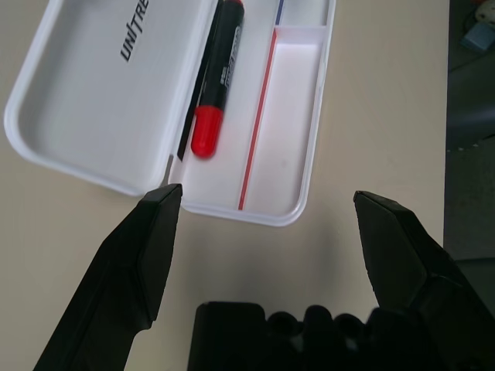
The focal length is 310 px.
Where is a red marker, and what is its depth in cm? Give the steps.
Position in the image: (217, 78)
Endpoints: (204, 76), (230, 81)
Size in pixels = √((230 − 204)² + (81 − 76)²) = 26 px
Real size ≈ 1.8 cm
Distance = focal length × real size ÷ size in pixels = 310 × 1.8 ÷ 26 = 21.5 cm
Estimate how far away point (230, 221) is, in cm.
18.8
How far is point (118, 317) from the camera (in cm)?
7.6
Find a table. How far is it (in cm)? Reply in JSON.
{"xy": [62, 209], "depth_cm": 21.6}
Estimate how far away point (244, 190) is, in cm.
19.1
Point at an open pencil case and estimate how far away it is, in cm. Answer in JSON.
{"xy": [298, 147], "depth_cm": 19.3}
